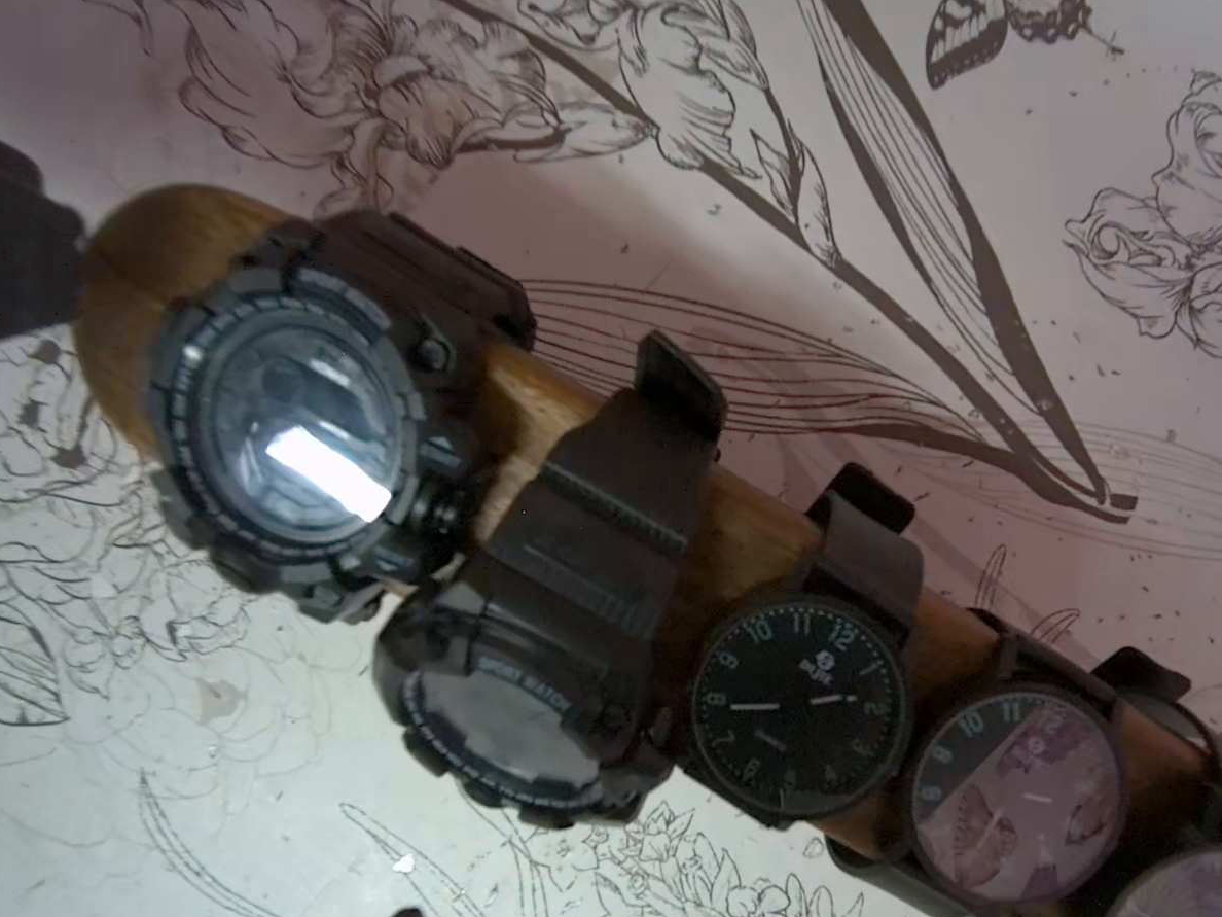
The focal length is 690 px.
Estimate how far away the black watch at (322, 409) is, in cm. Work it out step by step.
Physical span ≈ 6.4 cm
Edge pixels: (260, 591), (390, 215)
Span in the image = √((390 − 260)² + (591 − 215)²) = 398 px
Distance = focal length × physical span ÷ span in the image = 690 × 6.4 ÷ 398 = 11.1 cm
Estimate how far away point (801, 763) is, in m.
0.123
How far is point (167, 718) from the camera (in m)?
0.198
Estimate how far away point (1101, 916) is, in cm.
12.5
